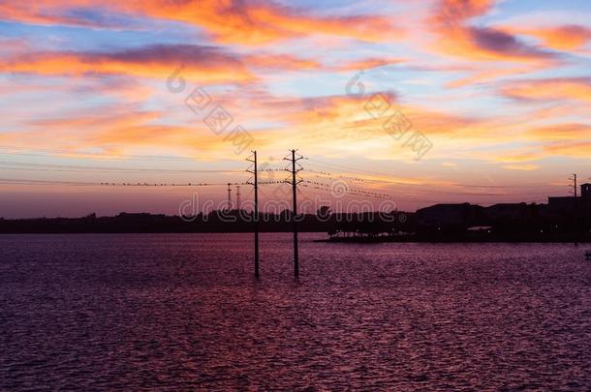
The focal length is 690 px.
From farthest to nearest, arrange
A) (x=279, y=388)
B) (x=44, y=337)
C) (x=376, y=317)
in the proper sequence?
(x=376, y=317) > (x=44, y=337) > (x=279, y=388)

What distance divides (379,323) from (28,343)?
23832mm

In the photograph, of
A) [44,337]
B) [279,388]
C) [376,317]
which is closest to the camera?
[279,388]

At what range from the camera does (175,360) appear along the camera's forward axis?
36812 millimetres

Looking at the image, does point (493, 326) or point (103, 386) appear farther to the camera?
point (493, 326)

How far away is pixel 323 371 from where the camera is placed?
33.8 meters

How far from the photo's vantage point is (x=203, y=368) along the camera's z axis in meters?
34.7

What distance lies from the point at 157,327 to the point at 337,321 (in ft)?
43.5

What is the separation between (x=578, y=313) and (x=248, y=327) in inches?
1052

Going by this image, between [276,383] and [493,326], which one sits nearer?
[276,383]

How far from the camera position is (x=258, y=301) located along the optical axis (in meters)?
68.1

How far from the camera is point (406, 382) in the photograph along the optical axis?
31.2m

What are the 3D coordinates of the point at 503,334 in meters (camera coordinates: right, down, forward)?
(13.36, 8.90, 44.66)

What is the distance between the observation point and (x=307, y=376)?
32688mm

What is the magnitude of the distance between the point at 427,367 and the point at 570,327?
17583mm

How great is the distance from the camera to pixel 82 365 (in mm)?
35375

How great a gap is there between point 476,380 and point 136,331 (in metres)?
25.2

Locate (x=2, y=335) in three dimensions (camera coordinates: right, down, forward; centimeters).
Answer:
(-1932, 920, 4581)

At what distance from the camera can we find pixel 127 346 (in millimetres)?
41031

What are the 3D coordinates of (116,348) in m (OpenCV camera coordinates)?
(-10.36, 8.88, 40.28)

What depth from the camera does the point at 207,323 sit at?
51656mm

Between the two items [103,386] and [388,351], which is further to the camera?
[388,351]

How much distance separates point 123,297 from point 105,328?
2645 centimetres
